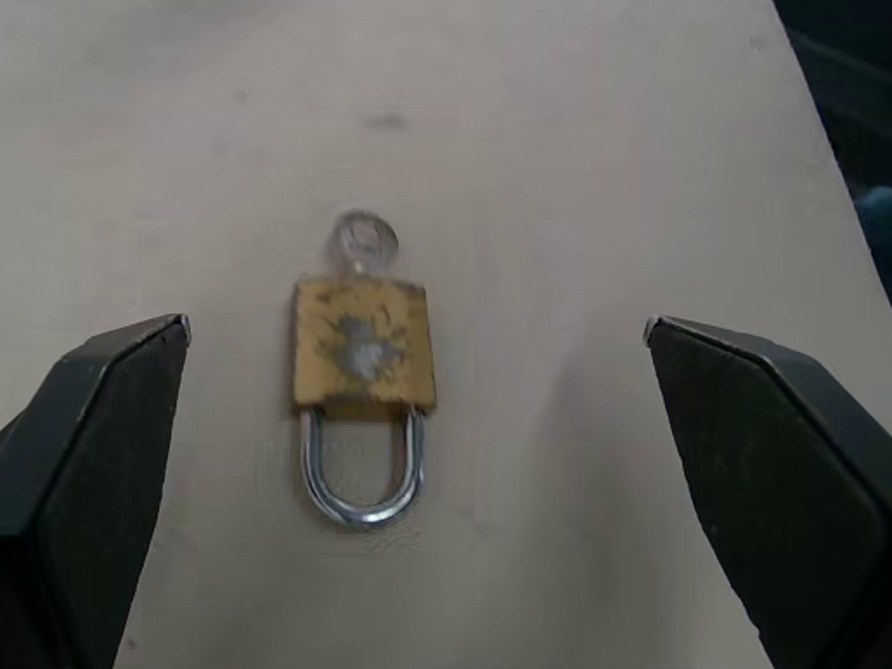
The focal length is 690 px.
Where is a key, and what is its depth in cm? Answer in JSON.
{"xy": [364, 240], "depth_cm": 13.9}
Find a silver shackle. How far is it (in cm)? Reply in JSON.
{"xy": [361, 472], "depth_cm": 11.4}
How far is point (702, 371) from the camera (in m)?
0.088
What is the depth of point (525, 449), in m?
0.119
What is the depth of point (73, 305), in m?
0.123
